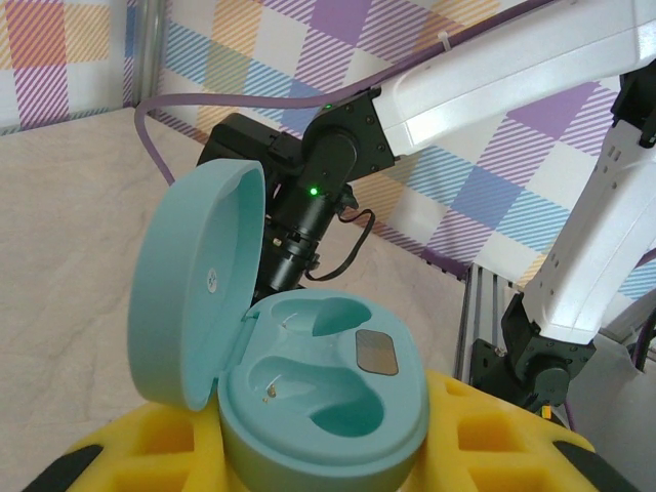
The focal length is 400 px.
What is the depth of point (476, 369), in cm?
51.4
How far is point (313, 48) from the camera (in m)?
0.682
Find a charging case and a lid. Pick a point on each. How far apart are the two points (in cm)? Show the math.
Charging case: at (328, 410), depth: about 7.4 cm
Lid: at (190, 297), depth: about 5.7 cm
Difference across the image: about 3.0 cm
Depth difference = 7.4 - 5.7 = 1.7 cm
Distance = sqrt(difference across the image^2 + depth difference^2) = sqrt(3.0^2 + 1.7^2) = 3.4 cm
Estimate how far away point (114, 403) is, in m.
0.340
